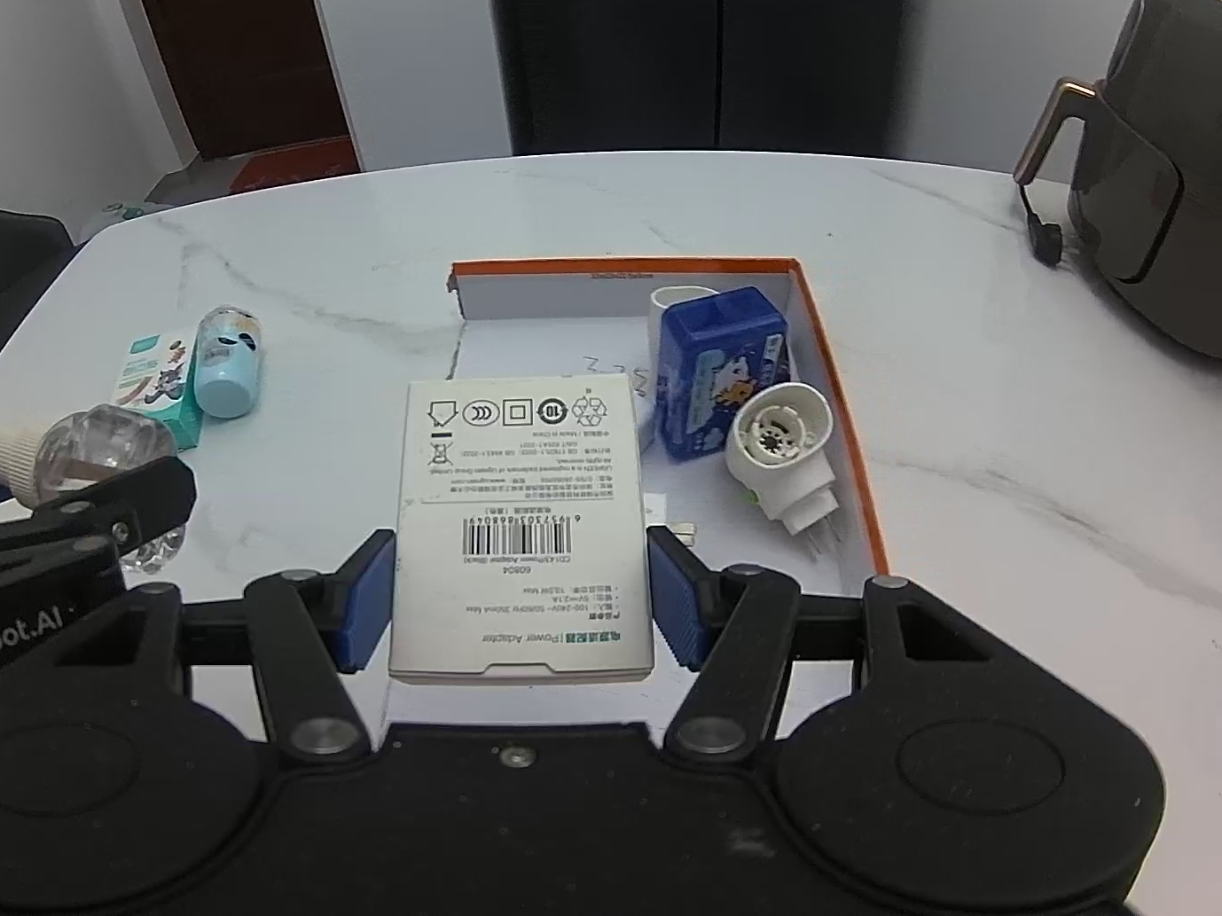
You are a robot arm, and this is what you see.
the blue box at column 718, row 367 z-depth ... 31 centimetres
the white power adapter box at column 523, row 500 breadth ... 5 centimetres
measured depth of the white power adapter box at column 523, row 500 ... 14 centimetres
